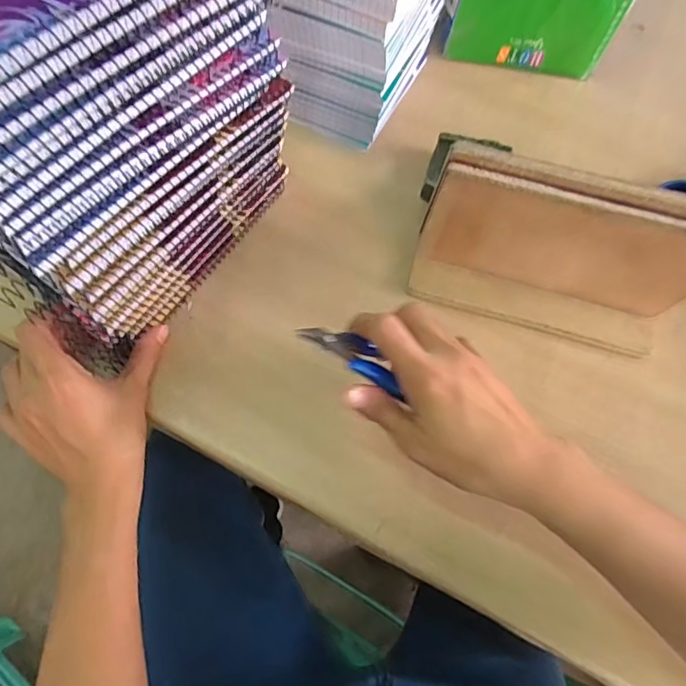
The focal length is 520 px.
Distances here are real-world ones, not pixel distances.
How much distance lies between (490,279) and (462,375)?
15.8 centimetres

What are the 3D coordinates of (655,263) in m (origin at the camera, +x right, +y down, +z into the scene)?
(0.218, -0.057, 0.379)

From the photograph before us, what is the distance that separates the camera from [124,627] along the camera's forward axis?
30.9cm

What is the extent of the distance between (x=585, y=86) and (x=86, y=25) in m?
0.522

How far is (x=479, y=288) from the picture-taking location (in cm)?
42.9

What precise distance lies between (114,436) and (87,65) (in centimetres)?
22.0

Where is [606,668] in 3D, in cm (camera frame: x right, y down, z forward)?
(16.4, 20.4, 35.1)

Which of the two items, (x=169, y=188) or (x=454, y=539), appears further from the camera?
(x=454, y=539)

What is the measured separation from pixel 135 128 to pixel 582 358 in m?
0.361

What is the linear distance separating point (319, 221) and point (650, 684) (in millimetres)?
397

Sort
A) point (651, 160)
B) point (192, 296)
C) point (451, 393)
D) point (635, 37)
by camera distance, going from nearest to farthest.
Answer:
1. point (451, 393)
2. point (192, 296)
3. point (651, 160)
4. point (635, 37)

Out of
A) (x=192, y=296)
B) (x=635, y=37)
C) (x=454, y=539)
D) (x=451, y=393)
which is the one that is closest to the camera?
(x=451, y=393)

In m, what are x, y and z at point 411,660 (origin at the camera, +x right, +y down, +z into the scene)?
(0.070, 0.333, 0.574)

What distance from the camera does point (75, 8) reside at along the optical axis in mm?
198

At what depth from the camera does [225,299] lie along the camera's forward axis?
41.2 centimetres

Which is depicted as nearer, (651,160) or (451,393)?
(451,393)

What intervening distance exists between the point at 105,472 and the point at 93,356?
0.081m

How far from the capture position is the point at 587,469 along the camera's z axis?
303 millimetres

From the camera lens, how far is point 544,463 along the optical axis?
0.293 m

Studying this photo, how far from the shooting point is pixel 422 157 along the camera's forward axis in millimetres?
487

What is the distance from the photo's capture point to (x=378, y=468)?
377mm

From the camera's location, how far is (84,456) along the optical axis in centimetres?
32.2

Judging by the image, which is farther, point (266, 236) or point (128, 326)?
point (266, 236)
